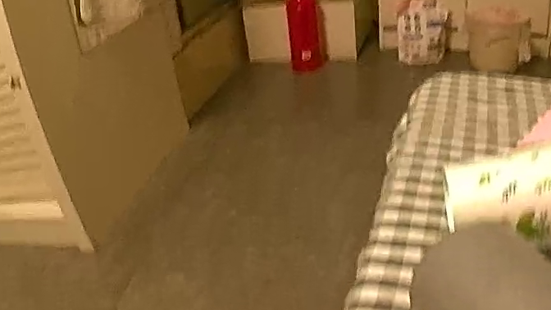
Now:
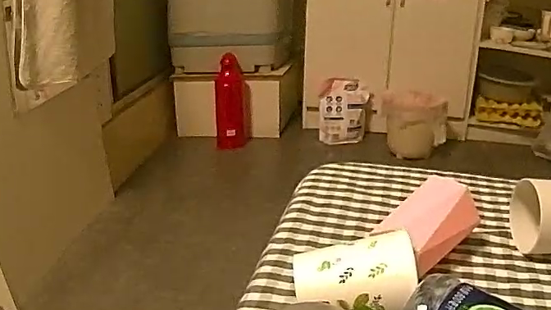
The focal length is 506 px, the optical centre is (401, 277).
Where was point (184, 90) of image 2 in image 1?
[254, 16]
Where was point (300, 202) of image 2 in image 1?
[421, 115]
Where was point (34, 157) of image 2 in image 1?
[104, 93]
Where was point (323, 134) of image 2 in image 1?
[403, 54]
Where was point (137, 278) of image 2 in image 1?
[221, 206]
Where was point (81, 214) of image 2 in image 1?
[157, 146]
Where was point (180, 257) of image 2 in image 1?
[265, 183]
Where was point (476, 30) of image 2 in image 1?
out of view
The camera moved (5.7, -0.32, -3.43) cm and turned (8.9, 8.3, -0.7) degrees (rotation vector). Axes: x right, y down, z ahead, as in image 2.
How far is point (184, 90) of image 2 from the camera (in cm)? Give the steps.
Same point in image 1: (254, 16)
Lens distortion: too large to triangulate
Depth by eye ≈ 184.8 cm
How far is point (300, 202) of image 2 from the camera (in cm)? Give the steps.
Same point in image 1: (421, 115)
Lens distortion: too large to triangulate
Depth by eye ≈ 51.2 cm
